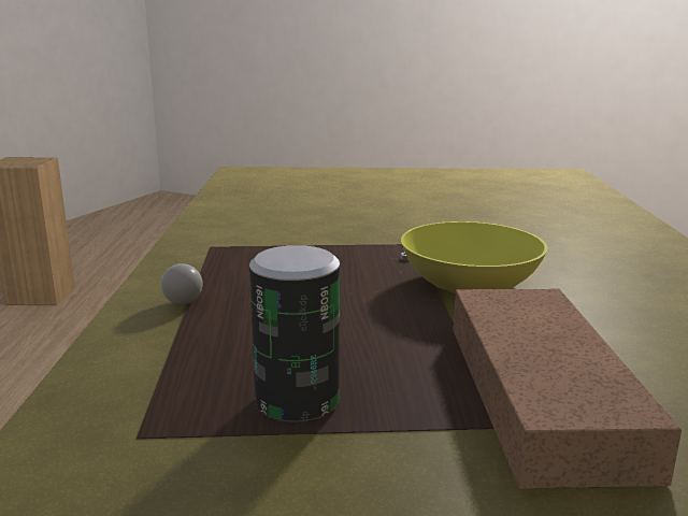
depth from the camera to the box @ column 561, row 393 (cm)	48.1
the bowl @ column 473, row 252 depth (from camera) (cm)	84.5
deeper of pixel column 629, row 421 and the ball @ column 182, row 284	ball @ column 182, row 284
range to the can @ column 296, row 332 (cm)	49.5
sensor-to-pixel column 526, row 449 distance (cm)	44.3
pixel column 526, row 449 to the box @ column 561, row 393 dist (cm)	5.9
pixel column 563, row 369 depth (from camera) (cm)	51.5
